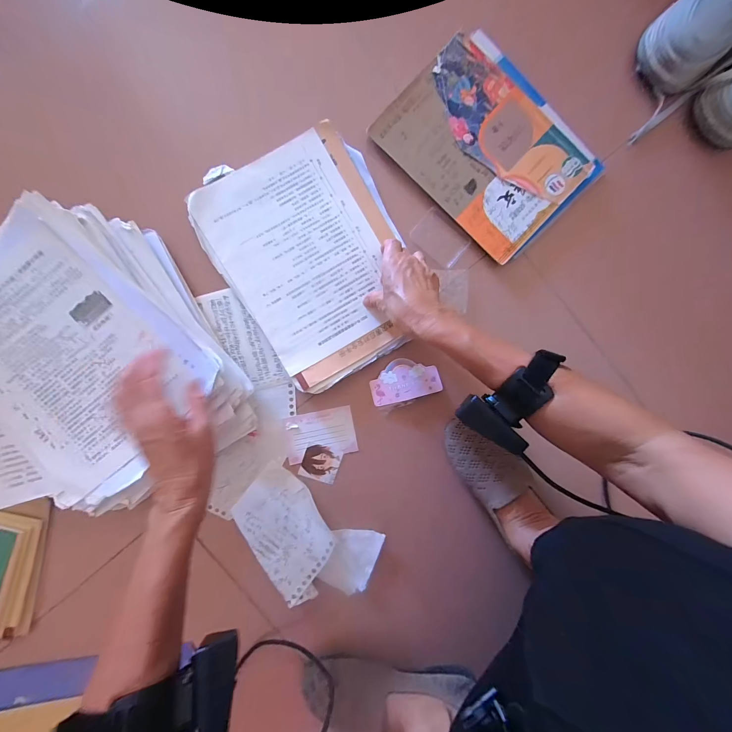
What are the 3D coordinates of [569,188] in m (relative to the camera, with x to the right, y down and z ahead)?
(0.272, -0.238, 0.422)

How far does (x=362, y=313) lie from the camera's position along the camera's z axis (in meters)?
0.424

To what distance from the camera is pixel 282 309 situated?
0.417 m

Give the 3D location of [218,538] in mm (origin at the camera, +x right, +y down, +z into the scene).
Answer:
(-206, 240, 439)

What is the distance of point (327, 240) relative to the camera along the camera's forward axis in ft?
1.371

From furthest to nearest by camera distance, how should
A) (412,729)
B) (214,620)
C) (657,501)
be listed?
(214,620), (412,729), (657,501)

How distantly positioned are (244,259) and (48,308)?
0.743 feet

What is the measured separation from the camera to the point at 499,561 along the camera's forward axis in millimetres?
423

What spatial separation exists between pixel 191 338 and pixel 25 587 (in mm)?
387

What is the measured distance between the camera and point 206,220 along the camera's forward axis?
1.316 feet

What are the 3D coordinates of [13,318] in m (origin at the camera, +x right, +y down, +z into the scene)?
(-0.404, -0.055, 0.361)

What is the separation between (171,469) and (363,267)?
31.5cm

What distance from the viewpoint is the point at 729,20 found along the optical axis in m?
0.368

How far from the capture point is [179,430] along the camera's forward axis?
28.5 cm

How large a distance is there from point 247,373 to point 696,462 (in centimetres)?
43.7

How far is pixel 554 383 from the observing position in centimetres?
27.6

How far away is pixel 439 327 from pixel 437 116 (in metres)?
0.309

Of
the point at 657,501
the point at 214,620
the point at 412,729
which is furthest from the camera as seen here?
the point at 214,620

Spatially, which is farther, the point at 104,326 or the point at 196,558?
the point at 196,558

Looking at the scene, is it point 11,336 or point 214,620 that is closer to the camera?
point 11,336

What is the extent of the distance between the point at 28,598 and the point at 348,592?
409 millimetres

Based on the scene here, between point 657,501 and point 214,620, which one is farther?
point 214,620

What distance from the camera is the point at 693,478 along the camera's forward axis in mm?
202
